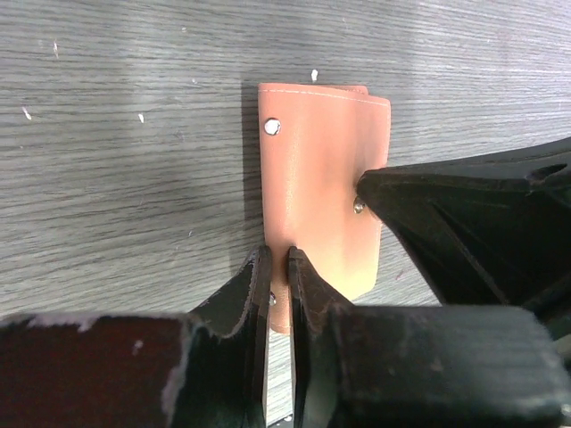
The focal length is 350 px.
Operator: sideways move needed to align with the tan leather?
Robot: 2.3 centimetres right to line up with the tan leather.
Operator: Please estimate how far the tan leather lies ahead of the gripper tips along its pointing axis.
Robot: Something like 3.7 centimetres.
